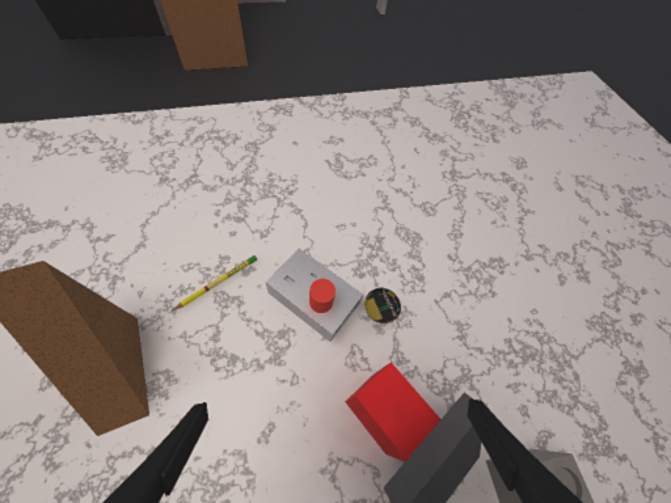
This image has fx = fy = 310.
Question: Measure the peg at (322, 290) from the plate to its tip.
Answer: 39 millimeters

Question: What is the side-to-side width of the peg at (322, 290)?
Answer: 31 millimeters

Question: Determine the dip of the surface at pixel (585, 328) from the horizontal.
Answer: 0 deg

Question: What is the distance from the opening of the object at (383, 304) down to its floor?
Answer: 8 millimeters

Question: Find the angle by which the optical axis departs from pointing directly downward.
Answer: 29 deg

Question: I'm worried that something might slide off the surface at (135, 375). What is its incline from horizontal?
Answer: 90 deg

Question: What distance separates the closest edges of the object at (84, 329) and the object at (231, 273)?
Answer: 42 millimeters

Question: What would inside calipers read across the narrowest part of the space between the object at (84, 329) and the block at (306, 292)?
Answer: 169 millimeters

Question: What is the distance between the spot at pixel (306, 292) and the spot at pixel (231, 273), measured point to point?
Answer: 118 millimeters

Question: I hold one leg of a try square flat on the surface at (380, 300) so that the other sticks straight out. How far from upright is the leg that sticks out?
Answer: 1 deg

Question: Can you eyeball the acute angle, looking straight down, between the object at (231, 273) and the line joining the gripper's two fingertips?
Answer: 40 deg

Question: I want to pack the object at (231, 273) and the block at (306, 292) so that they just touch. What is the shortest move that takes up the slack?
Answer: 47 millimeters

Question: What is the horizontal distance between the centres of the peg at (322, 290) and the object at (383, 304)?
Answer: 88 millimeters

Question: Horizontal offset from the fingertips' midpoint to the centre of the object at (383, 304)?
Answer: 165 millimeters

